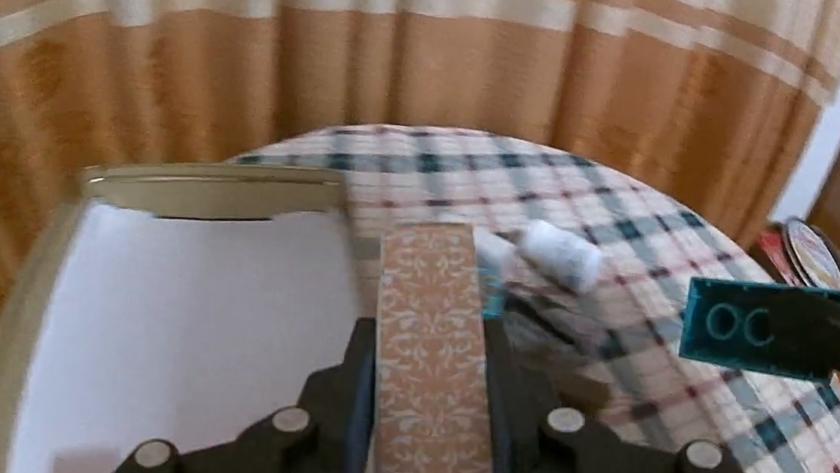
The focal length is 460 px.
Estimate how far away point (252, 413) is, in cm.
20.0
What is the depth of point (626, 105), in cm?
63.0
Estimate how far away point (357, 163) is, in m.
0.402
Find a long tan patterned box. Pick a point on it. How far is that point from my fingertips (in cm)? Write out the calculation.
Where the fingertips would meet: pixel (426, 337), depth: about 13.1 cm
Long tan patterned box: pixel (433, 428), depth: about 9.0 cm
Forward = object depth - fingertip depth = 9.0 - 13.1 = -4.1 cm
Right of the fingertips: about 0.2 cm
Down from the fingertips: about 0.9 cm
Straight-line distance = sqrt(forward^2 + right^2 + down^2) = sqrt((-4.1)^2 + 0.2^2 + 0.9^2) = 4.2 cm
